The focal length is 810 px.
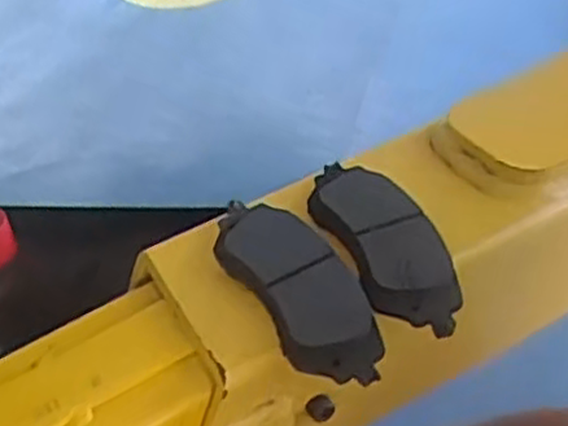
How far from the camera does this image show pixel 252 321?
0.37m

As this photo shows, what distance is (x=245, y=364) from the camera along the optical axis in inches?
13.85

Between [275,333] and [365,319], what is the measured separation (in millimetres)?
41

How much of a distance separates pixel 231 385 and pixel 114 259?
1.948 feet

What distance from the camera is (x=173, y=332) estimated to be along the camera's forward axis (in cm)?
37.6

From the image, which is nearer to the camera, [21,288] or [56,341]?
[56,341]

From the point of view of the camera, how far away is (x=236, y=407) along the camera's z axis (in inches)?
14.14

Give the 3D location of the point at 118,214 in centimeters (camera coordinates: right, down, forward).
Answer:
(-19.6, 0.2, 95.1)

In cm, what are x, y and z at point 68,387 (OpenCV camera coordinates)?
(-9.8, 7.9, 36.4)

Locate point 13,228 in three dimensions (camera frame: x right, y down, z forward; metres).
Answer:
(-0.322, 0.019, 0.951)

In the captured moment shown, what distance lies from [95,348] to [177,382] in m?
0.04

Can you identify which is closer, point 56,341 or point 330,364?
point 330,364

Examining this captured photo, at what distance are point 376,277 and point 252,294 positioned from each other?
5.8cm

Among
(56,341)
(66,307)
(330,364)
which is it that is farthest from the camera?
(66,307)

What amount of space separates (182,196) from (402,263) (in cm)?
234.0

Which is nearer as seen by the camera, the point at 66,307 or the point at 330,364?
the point at 330,364

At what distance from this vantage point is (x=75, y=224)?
95.1cm

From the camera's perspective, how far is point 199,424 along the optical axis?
369 millimetres

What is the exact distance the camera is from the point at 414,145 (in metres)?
0.45

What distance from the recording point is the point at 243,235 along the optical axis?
1.275 feet

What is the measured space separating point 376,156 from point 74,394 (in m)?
0.21

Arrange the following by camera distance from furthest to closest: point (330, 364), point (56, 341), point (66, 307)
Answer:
point (66, 307) → point (56, 341) → point (330, 364)

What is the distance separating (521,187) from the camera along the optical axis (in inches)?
16.27
